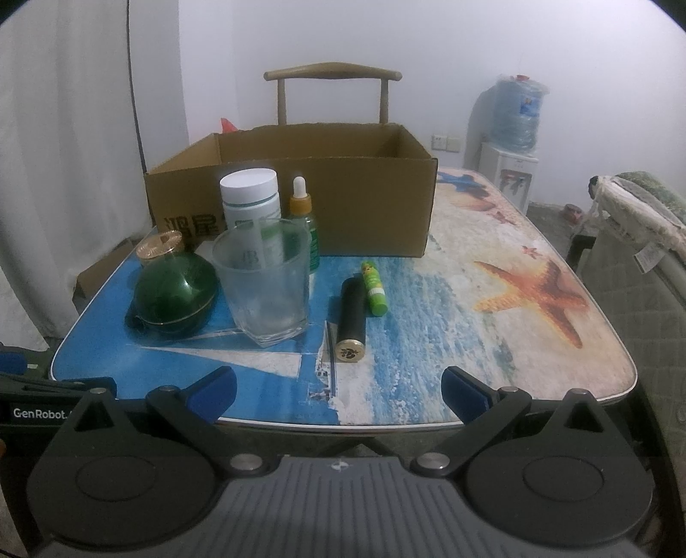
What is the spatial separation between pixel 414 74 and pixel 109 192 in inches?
61.90

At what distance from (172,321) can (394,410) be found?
0.18 meters

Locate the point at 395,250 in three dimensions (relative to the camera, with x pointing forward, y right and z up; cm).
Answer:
(34.0, 6.0, 4.5)

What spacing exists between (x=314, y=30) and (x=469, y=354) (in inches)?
68.68

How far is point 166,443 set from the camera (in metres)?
0.06

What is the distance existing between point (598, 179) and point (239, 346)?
79.0cm

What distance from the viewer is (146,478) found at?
4.2cm

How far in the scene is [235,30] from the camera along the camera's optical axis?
1234mm

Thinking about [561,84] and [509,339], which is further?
[561,84]

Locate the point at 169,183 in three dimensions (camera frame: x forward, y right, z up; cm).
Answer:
(28.8, -17.7, 11.4)

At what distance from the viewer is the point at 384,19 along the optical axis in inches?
46.42

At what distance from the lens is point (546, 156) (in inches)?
59.72

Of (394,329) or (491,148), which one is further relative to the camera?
(491,148)

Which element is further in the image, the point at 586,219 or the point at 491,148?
the point at 491,148

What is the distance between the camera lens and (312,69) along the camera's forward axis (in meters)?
0.86

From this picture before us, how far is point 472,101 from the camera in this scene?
141.6cm

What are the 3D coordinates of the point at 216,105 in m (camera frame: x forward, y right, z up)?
(1.277, -0.594, 0.901)

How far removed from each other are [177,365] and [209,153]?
34.6 cm

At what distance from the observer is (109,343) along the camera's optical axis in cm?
24.7

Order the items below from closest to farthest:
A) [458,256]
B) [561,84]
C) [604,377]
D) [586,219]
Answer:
[604,377]
[458,256]
[586,219]
[561,84]

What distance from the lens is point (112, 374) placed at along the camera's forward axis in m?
0.22

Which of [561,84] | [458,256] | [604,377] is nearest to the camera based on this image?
[604,377]

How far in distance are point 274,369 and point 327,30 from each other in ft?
5.69
